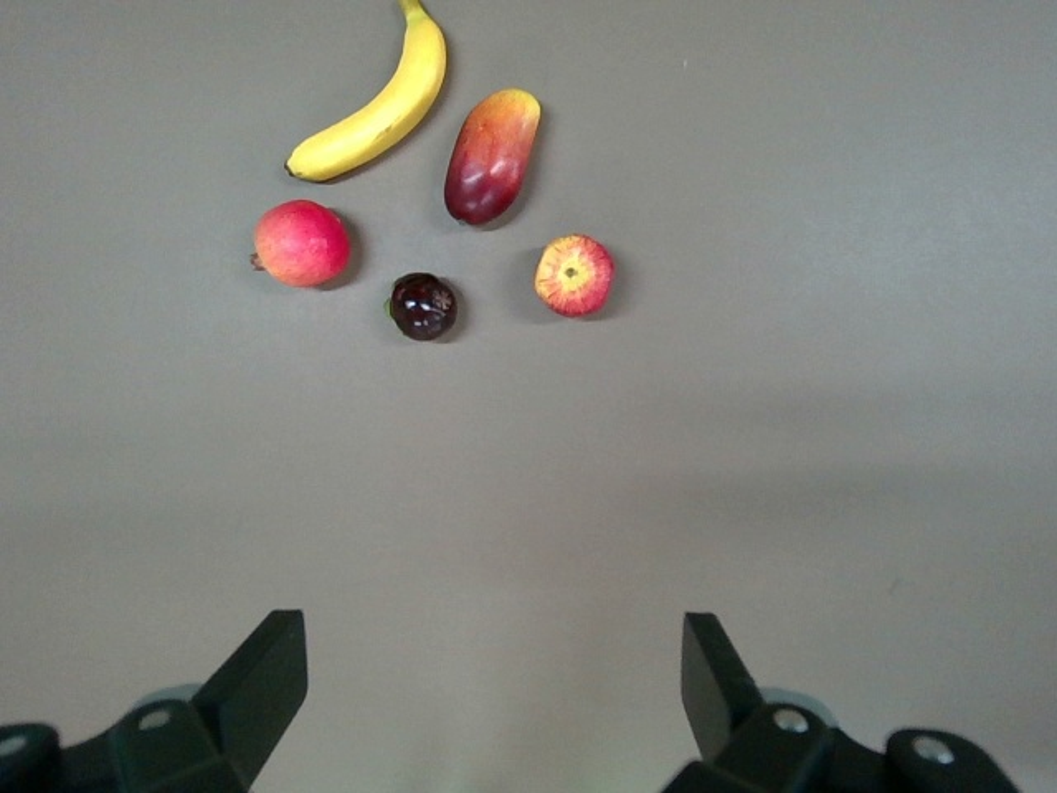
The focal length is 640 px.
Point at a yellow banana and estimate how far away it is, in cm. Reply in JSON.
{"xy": [383, 123], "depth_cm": 55.5}
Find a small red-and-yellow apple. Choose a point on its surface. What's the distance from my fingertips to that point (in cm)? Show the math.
Where the fingertips would meet: at (493, 645), depth ≈ 16.4 cm
Small red-and-yellow apple: at (573, 273), depth ≈ 53.3 cm
Forward = object depth - fingertip depth = 53.3 - 16.4 = 36.9 cm
Right of the fingertips ≈ 4.4 cm
Down from the fingertips ≈ -17.0 cm
Straight-line distance = √(forward² + right² + down²) = √(36.9² + 4.4² + (-17.0)²) = 40.9 cm
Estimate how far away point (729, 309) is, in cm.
59.0
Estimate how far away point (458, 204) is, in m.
0.549
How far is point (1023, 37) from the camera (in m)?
0.548
